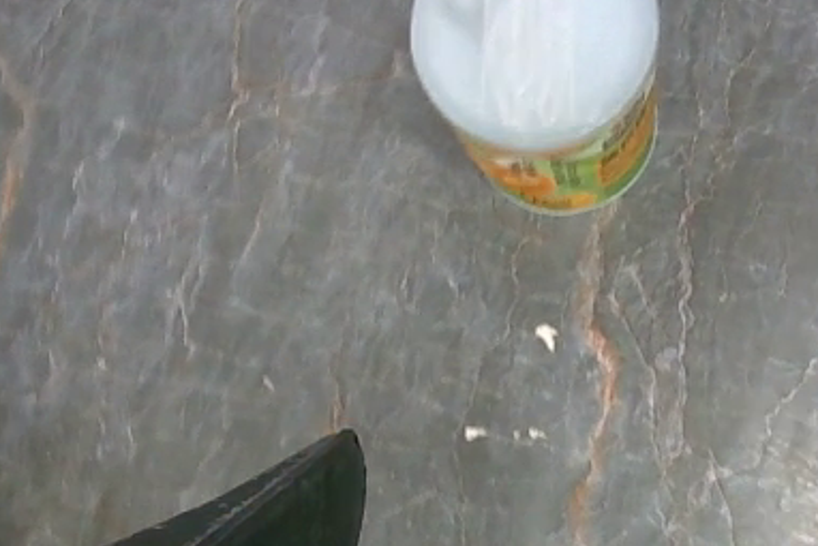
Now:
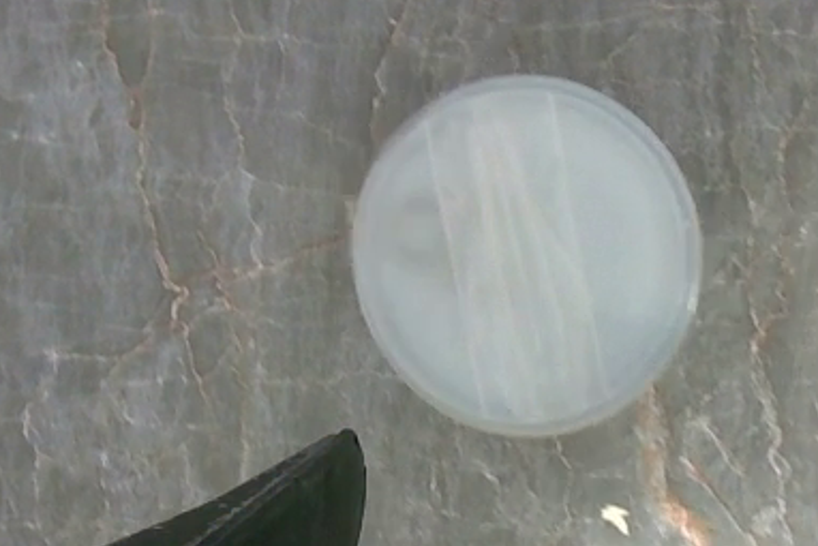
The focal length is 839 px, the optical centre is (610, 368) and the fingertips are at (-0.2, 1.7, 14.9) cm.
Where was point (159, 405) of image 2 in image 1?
[195, 180]
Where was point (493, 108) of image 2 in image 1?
out of view
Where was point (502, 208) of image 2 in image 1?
out of view
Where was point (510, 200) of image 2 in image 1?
out of view
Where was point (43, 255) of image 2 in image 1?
[140, 47]
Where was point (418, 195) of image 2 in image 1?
out of view
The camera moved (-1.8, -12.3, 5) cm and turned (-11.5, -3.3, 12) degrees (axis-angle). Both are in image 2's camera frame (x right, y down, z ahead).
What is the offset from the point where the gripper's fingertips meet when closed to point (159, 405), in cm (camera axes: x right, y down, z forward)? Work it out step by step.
In image 1: (195, 180)
Lens distortion: small
Corrected for the turn = (195, 180) rotated by (11.5, 3.3, -12) degrees = (184, 93)
Shift in y = 93 - 405 = -312 px
Pixels from centre = 93 - 368 = -275 px
Depth = (focal length * move down - pixels from centre * move ahead) / shift = (839 * (-12.3) - (-275) * 5) / (-312) = (-10319.7 - (-1375)) / (-312) = -8944.7 / (-312) = 28.7 cm
Right of the camera = (x - centre x) * depth / focal length = (159 - 610) * 28.7 / 839 = -15.4 cm
Down from the camera = (y - centre y) * depth / focal length = (405 - 368) * 28.7 / 839 = 1.3 cm
From the fingertips = (right, down, depth) - fingertips = (-15.4, 1.3, 28.7) - (-0.2, 1.7, 14.9) = (-15.2, -0.4, 13.8) cm
Would the fingertips close on that exact spot? no
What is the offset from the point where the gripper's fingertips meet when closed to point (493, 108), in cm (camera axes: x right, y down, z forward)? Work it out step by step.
In image 1: out of view, so can't triangulate
Depth by eye: about 17.3 cm
Right of the camera = (x - centre x) * depth / focal length = (493 - 610) * 17.3 / 839 = -2.4 cm
Down from the camera = (y - centre y) * depth / focal length = (108 - 368) * 17.3 / 839 = -5.4 cm
From the fingertips = (right, down, depth) - fingertips = (-2.4, -5.4, 17.3) - (-0.2, 1.7, 14.9) = (-2.2, -7.1, 2.4) cm
Would the fingertips close on that exact spot? no
